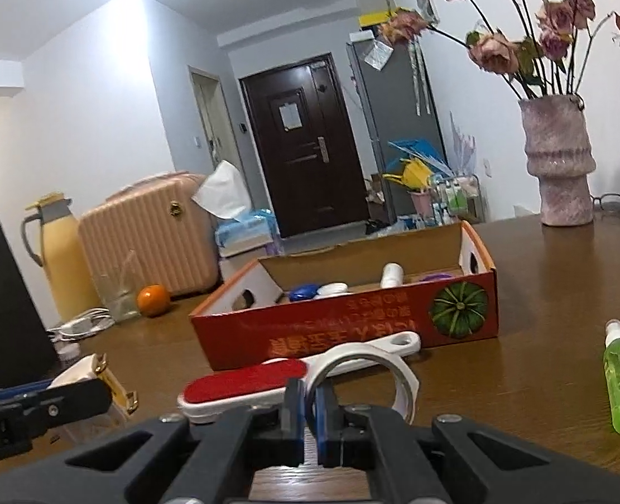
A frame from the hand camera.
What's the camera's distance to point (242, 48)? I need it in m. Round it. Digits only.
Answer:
4.66
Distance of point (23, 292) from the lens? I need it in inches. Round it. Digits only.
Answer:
23
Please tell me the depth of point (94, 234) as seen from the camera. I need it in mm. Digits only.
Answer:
787
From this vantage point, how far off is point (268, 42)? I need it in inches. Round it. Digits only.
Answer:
181
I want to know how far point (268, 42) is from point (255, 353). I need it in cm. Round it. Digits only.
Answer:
496
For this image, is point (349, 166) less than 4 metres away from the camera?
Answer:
no
